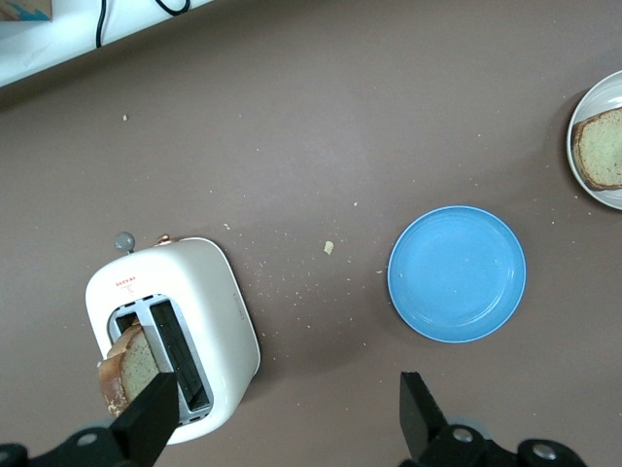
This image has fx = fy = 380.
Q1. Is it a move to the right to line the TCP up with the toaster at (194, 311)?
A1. no

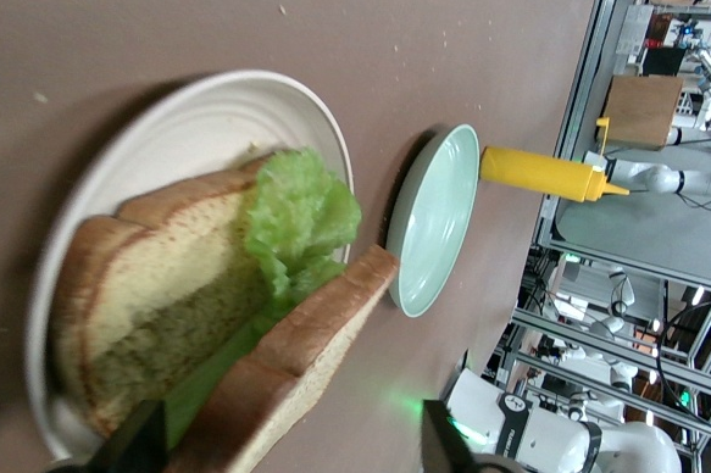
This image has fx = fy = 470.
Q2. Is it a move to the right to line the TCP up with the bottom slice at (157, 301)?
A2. no

